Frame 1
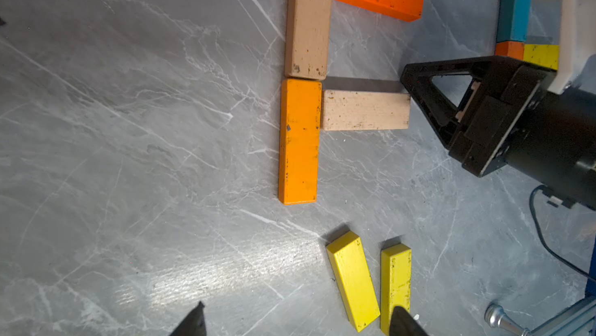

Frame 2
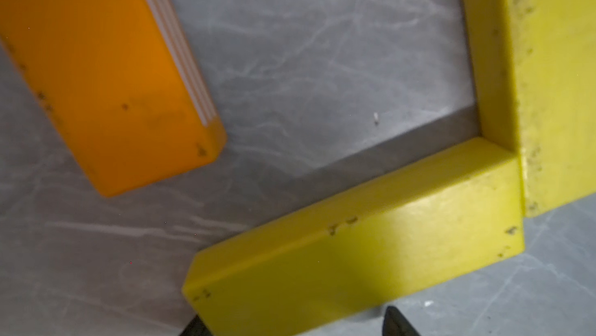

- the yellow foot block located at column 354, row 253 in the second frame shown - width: 1.3 inches.
